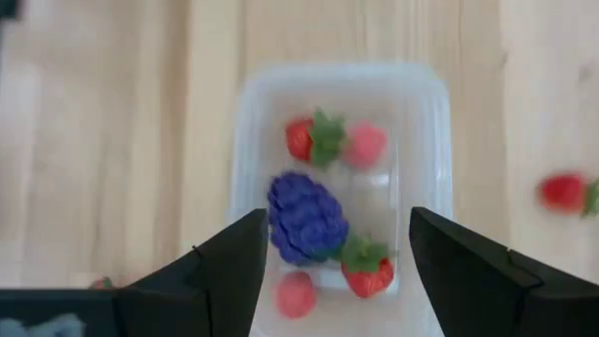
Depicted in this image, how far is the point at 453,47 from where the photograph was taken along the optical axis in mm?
229

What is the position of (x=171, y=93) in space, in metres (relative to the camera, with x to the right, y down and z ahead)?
(-0.103, -0.061, 0.263)

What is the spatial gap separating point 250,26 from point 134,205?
16.9 cm

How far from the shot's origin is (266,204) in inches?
9.53

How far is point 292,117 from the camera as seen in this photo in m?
0.244

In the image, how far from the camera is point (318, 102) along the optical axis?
0.240 meters

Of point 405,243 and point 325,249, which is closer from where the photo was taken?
point 325,249

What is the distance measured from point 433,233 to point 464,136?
162 millimetres

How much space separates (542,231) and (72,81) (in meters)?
0.380

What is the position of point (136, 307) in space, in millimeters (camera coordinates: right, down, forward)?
(-19, 17, 39)

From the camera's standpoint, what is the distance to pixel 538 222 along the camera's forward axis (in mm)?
211

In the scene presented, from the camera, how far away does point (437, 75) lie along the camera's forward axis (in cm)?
23.0

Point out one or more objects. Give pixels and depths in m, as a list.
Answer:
- tub (247,134): 0.248 m
- purple fruit (307,216): 0.191 m

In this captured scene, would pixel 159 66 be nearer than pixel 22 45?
Yes

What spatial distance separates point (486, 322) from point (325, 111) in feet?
0.620

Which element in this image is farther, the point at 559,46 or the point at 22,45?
the point at 22,45

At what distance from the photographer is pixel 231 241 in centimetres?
7.8

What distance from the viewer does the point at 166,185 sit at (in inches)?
10.13
